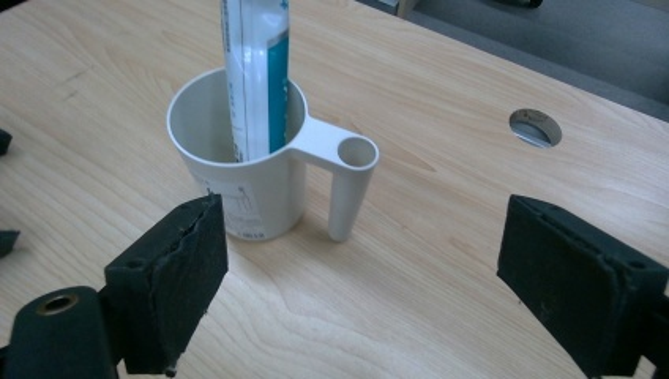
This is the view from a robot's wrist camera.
- the tube-shaped handle at (344, 174)/point (270, 289) farther from lens: point (270, 289)
- the cup at (243, 196) depth value (cm): 19
- farther of the tube at (257, 75) and point (472, 294): point (472, 294)
- camera-to-point (201, 256) distance (cm): 8
- the tube at (257, 75) / the cup at (243, 196) distance (cm): 7
- sensor-to-point (62, 19) distance (cm): 37
